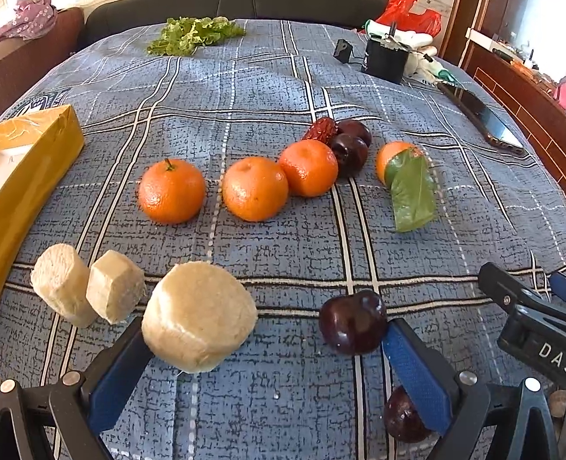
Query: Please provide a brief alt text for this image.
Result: A robotic gripper is positioned over assorted produce on a blue plaid cloth.
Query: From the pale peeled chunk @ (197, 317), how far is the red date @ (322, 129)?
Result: 14.3 centimeters
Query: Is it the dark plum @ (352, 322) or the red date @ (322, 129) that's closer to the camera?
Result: The dark plum
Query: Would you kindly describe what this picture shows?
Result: The picture shows a black gripper with blue pads above a blue plaid cloth, on which lie orange citrus-like fruits, dark round fruits, pale chunks and leafy greens, with a yellow-edged object at the left and a dark phone-like device at the right.
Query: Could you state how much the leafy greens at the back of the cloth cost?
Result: The price of the leafy greens cannot be determined from the photograph.
